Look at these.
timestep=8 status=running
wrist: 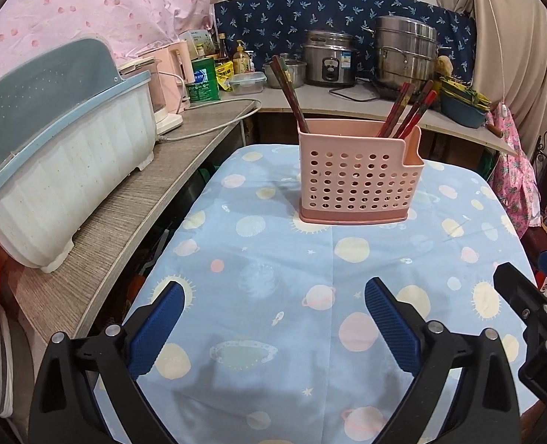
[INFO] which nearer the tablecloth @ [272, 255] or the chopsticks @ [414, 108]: the chopsticks
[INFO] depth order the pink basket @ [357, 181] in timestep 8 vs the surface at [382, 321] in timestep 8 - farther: the pink basket @ [357, 181] in timestep 8
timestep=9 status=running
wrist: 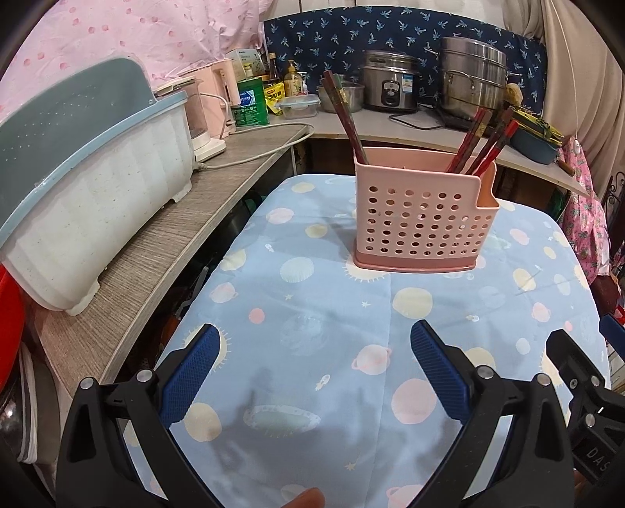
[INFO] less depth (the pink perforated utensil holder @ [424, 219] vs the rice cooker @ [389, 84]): the pink perforated utensil holder
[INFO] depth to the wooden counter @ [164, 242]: 12 inches
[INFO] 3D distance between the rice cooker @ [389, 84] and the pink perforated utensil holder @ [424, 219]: 30 inches
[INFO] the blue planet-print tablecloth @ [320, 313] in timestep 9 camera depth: 11 inches
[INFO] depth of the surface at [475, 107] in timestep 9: 23 inches
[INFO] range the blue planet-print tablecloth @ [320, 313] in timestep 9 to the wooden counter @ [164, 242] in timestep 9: 9 inches
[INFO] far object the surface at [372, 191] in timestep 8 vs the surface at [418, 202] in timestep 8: the surface at [418, 202] in timestep 8
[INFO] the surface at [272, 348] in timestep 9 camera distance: 10 inches
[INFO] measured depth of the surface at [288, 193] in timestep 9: 19 inches
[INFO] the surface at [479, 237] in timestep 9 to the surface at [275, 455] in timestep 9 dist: 13 inches
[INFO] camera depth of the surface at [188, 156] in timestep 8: 16 inches
